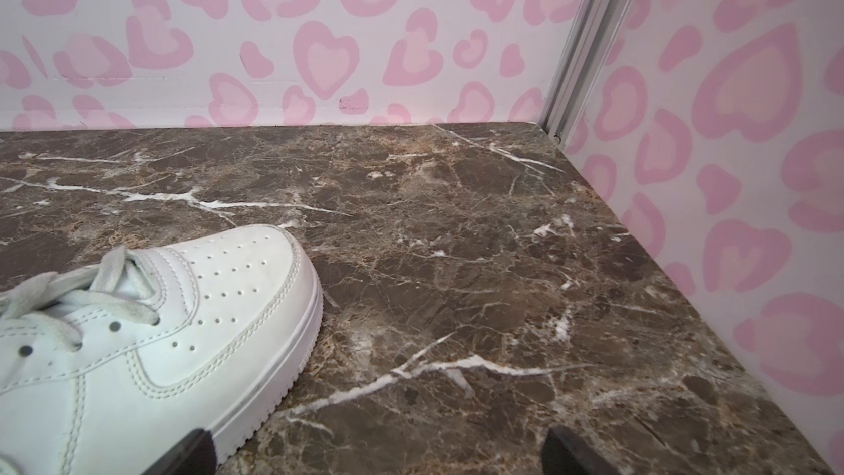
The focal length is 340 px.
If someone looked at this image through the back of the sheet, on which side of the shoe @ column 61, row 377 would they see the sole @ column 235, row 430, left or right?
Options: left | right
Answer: left
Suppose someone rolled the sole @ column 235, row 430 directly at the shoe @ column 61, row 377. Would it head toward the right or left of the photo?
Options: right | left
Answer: left
